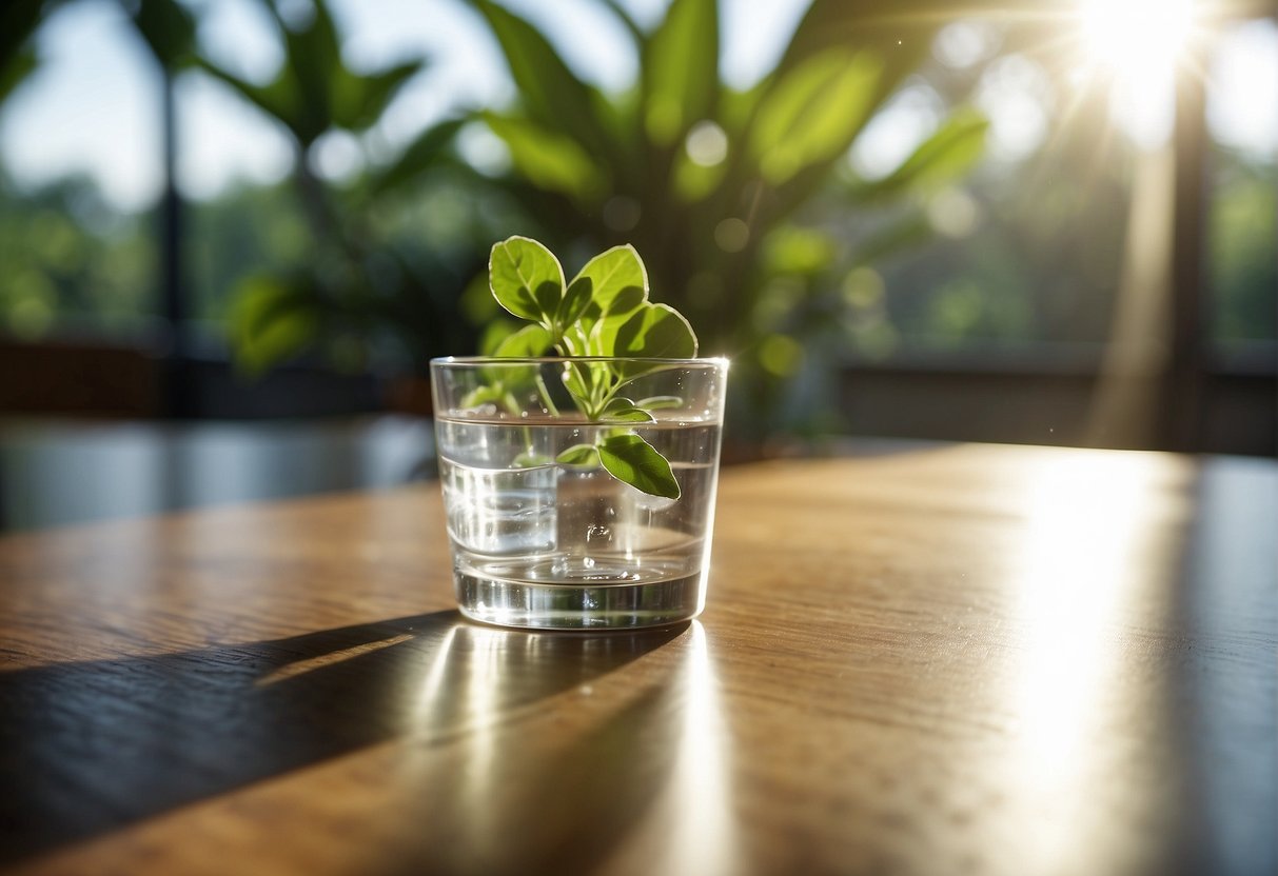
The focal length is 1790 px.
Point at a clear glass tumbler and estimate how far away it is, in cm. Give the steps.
Location: (571, 498)
Endpoints: (436, 409), (707, 564)
Apparent size = sqrt((707 - 436)^2 + (564 - 409)^2) = 312 px
Real size: about 9.0 cm
Depth = focal length * real size / apparent size = 1790 * 9.0 / 312 = 51.6 cm
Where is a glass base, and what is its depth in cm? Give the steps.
Location: (579, 603)
Endpoints: (459, 600), (702, 605)
Apparent size = sqrt((702 - 459)^2 + (605 - 600)^2) = 243 px
Real size: about 7.0 cm
Depth = focal length * real size / apparent size = 1790 * 7.0 / 243 = 51.6 cm
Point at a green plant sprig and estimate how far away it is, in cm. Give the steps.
Location: (592, 349)
Endpoints: (531, 239), (671, 497)
Apparent size = sqrt((671 - 531)^2 + (497 - 239)^2) = 294 px
Real size: about 8.3 cm
Depth = focal length * real size / apparent size = 1790 * 8.3 / 294 = 50.5 cm
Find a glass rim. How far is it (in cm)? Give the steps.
Location: (574, 359)
Endpoints: (431, 361), (727, 361)
Apparent size = 727 - 431 = 296 px
Real size: about 8.5 cm
Depth = focal length * real size / apparent size = 1790 * 8.5 / 296 = 51.4 cm
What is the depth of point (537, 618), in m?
0.510
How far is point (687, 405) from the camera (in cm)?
51.1
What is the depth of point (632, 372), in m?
0.496
